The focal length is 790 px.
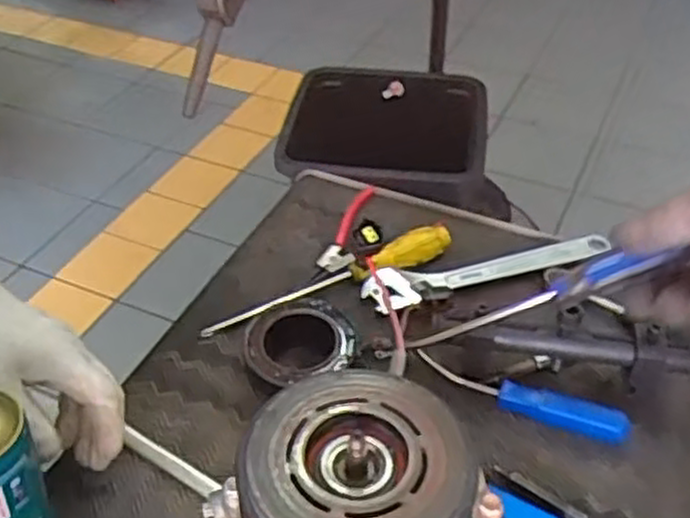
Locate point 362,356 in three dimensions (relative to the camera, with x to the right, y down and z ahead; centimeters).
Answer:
(1.5, 8.4, 67.9)

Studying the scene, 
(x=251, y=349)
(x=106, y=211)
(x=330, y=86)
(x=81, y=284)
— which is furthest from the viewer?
(x=106, y=211)

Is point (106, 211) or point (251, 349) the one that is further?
point (106, 211)

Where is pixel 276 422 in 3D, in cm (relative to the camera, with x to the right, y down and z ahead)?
(-3.4, 8.0, 38.1)

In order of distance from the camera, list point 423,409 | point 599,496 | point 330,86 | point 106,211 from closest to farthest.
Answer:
point 423,409 → point 599,496 → point 330,86 → point 106,211

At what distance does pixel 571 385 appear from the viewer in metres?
0.654

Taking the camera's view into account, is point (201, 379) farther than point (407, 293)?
No

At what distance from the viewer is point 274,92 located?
2587mm

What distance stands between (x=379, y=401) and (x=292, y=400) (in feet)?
0.143

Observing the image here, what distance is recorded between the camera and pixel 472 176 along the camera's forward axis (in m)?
1.444

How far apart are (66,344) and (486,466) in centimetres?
31.6

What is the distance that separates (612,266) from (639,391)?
0.519 feet

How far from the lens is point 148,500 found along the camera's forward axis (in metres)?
0.566

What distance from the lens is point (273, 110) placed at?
2.511m

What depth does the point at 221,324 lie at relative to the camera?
69.1cm

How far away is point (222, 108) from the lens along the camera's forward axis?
244.4cm

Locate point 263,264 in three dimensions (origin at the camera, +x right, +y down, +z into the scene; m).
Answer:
(-0.078, 0.005, 0.753)

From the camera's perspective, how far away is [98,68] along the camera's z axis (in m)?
2.577

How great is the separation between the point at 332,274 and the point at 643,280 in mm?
299

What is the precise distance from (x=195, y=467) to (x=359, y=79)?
1.215 meters

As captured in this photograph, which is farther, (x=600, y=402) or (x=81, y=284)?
(x=81, y=284)

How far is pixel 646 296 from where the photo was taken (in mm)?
525

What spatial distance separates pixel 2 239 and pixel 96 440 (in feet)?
5.343
